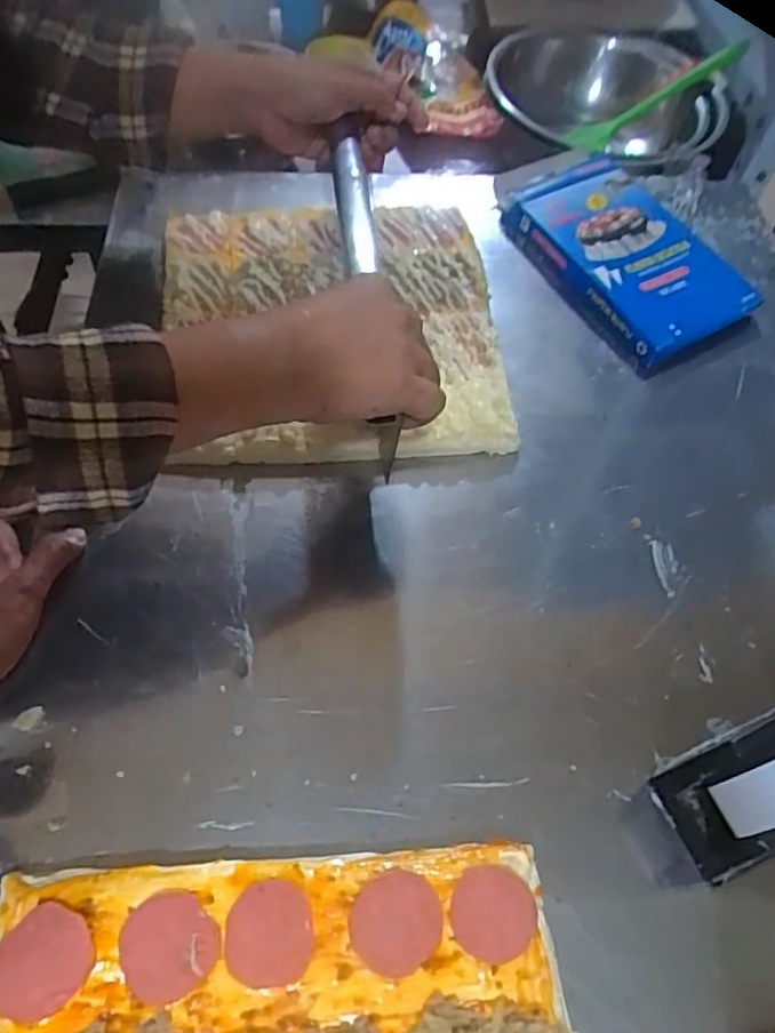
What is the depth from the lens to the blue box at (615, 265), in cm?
62.6
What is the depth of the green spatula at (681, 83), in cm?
81.5
